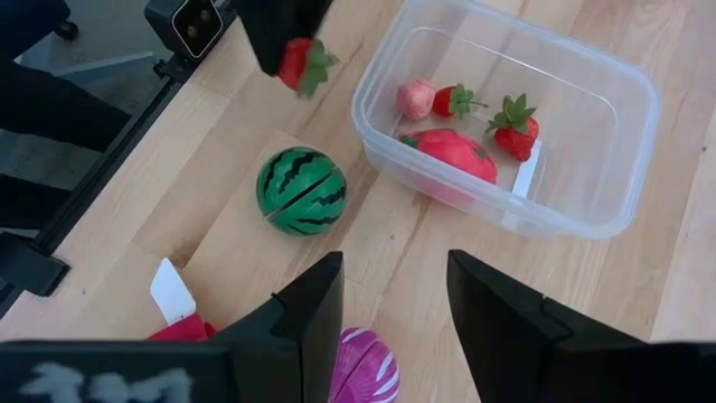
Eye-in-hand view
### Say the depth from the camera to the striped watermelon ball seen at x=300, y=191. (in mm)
It's roughly 225 mm from the lens.

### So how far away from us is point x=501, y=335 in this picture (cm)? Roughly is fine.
7 cm, roughly.

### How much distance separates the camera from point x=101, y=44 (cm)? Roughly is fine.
121 cm or so.

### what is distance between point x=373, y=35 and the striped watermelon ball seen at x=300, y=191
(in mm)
That's roughly 185 mm.

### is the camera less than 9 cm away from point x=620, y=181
No.

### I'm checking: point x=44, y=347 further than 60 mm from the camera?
No.

